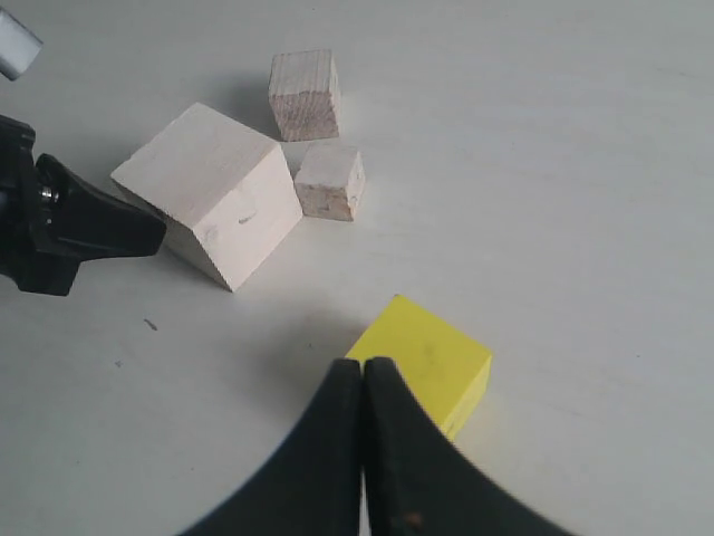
After swapping the positions of the small wooden cube near 216,178 and the yellow cube near 444,367 in an editor, which side of the yellow cube near 444,367 is the small wooden cube near 216,178 on, left or right?
Right.
If the small wooden cube near 216,178 is the target, which direction of camera turn would correct the aim, left or right?
Left.
If you average the pixel positions of the yellow cube near 444,367 and the smallest pale wooden cube near 330,181, is the result to the right or left of the smallest pale wooden cube near 330,181?
Right.
